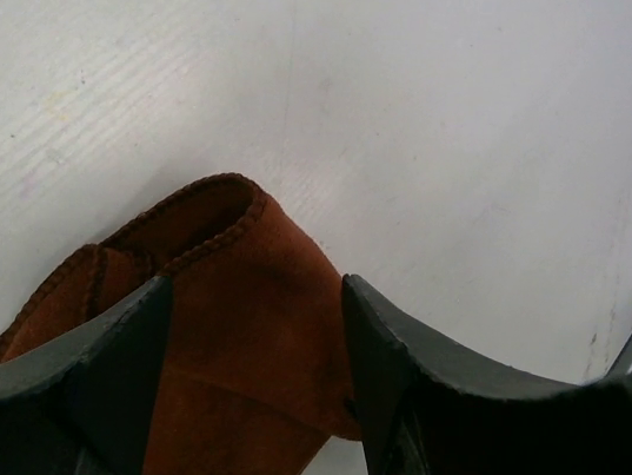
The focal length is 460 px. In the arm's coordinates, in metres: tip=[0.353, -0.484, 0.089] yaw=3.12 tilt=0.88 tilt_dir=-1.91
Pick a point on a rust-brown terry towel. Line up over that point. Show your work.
Rust-brown terry towel: pixel (255, 391)
Where the gripper would land: (229, 264)
Error right in the image ≈ 0.018 m
Error up in the image ≈ -0.062 m
Image right, in the arm's axes = (cos(yaw), sin(yaw)) = (cos(3.12), sin(3.12)) = (-1.000, 0.022)
Image up, in the arm's axes = (-sin(yaw), cos(yaw)) = (-0.022, -1.000)
Move = error right × image right + error up × image up = 0.018 × (-1.000, 0.022) + (-0.062) × (-0.022, -1.000) = (-0.017, 0.062) m
Target = tip + move = (0.353, -0.484) + (-0.017, 0.062) = (0.336, -0.422) m
Distance to move = √((-0.017)² + 0.062²) = 0.064 m
Already lined up (within 0.02 m)? 0.064 ≥ 0.02, so no
